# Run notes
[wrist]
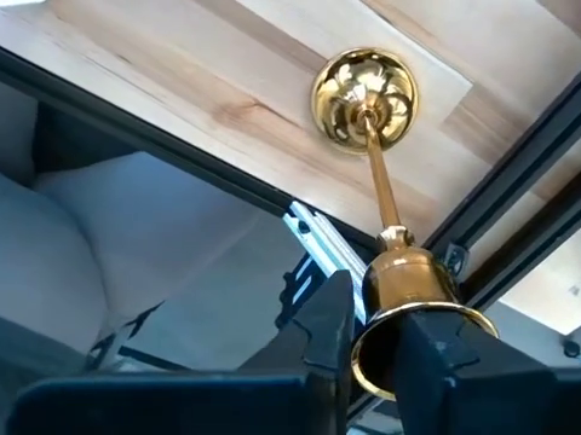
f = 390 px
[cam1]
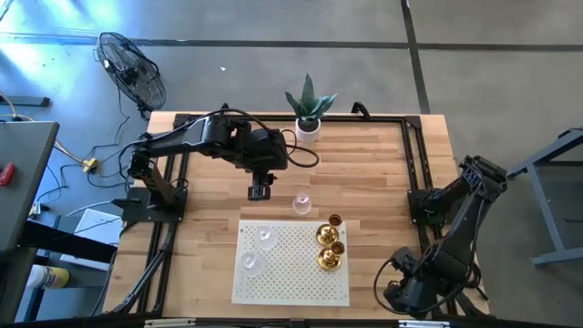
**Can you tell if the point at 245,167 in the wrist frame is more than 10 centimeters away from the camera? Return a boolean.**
True

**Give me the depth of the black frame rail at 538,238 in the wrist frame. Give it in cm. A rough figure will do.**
Around 25 centimeters

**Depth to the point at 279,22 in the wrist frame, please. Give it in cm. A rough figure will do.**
Around 23 centimeters

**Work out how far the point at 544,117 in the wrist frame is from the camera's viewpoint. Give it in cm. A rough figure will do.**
Around 23 centimeters

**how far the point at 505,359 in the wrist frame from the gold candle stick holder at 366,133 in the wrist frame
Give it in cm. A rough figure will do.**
Around 19 centimeters

